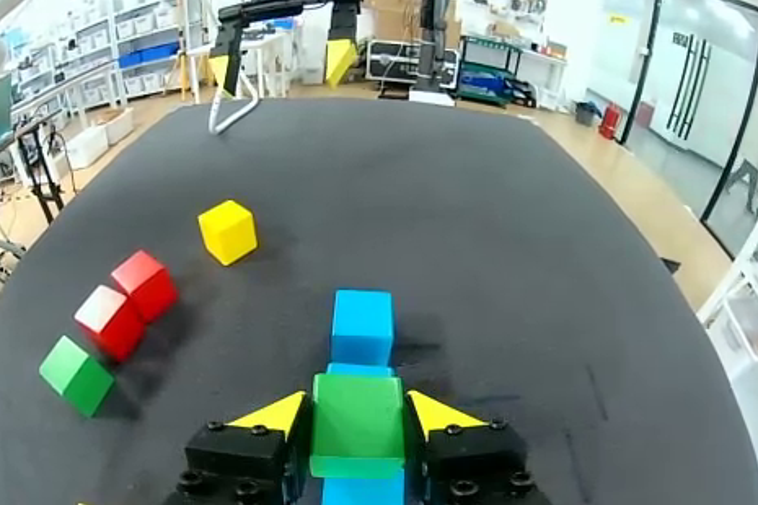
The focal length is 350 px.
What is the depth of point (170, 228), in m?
0.26
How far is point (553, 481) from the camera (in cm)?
13.3
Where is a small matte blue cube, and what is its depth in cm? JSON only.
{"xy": [364, 315], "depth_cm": 17.2}
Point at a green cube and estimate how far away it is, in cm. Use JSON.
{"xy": [356, 437], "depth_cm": 9.8}
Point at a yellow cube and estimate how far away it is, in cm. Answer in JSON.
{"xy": [225, 225], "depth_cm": 22.0}
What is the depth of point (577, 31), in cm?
314.0
